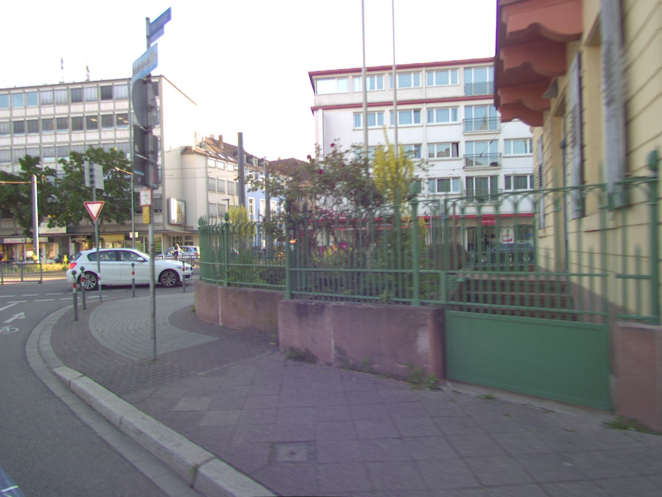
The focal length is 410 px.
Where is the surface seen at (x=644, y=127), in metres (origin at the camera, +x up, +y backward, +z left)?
(0.97, -3.57, -2.57)

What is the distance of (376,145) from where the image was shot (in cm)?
480

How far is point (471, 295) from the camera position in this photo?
12.7ft

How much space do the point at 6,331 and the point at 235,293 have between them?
4.49 m

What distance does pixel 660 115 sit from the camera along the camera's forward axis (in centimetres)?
316

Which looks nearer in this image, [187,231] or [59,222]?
[59,222]

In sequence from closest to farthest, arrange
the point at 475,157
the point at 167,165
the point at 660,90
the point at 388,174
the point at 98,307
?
the point at 660,90, the point at 388,174, the point at 98,307, the point at 475,157, the point at 167,165

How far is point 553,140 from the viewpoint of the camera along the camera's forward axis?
809 cm

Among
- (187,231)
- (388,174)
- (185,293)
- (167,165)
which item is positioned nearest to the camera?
(388,174)

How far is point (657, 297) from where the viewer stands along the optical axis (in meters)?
3.26

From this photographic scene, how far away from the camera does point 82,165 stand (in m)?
38.4

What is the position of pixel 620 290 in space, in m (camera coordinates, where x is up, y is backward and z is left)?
(-0.34, -3.61, -2.40)

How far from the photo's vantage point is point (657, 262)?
130 inches

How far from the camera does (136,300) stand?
10.9 m

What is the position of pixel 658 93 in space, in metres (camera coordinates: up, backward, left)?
(1.09, -3.15, -2.36)

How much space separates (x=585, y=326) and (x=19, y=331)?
29.7 feet

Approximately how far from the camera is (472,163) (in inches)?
1362

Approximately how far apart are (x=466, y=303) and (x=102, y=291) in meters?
13.4

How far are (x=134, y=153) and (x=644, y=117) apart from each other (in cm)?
495

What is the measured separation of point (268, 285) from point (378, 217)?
2.14 m

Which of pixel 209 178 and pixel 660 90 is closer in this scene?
pixel 660 90

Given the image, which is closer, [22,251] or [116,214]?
[116,214]

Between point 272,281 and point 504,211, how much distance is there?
470cm
